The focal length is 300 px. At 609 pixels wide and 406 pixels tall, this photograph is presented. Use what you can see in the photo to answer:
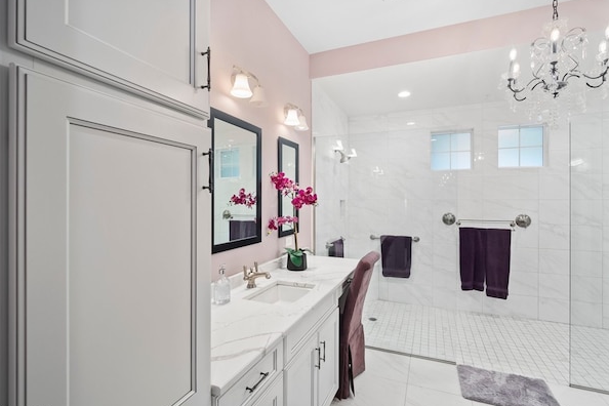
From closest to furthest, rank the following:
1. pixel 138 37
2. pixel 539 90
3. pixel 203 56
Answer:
pixel 138 37
pixel 203 56
pixel 539 90

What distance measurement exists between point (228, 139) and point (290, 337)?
1.12 metres

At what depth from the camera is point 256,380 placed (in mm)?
1007

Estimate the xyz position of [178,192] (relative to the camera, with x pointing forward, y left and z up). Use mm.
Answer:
(713, 293, 25)

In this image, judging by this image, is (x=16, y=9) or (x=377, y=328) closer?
(x=16, y=9)

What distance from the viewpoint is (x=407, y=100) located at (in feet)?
11.1

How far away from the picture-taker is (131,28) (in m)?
0.62

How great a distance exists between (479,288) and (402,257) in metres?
0.84

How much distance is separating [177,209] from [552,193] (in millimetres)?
3812

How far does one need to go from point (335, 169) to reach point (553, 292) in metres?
2.63

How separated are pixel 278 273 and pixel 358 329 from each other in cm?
72

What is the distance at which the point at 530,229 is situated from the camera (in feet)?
10.7

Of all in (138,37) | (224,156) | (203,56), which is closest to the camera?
(138,37)

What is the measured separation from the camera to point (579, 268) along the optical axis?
2.40 meters

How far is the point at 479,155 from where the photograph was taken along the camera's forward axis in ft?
11.0

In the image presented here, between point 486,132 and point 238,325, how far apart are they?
11.1 ft

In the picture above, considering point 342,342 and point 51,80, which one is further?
point 342,342

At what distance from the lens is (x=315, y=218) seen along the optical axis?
290 centimetres

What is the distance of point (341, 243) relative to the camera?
3300 millimetres

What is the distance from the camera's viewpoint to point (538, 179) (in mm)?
3216

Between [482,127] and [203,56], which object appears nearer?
[203,56]

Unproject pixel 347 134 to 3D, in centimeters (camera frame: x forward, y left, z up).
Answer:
(361, -51, 81)

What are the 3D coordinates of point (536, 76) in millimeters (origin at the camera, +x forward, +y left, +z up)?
(2049, -1575, 858)
